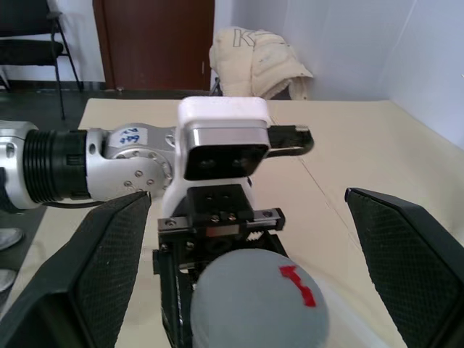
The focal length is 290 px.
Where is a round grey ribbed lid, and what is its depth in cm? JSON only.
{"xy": [245, 304], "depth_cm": 8.9}
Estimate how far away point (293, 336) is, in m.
0.083
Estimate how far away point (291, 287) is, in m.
0.096
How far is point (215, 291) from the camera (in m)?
0.094
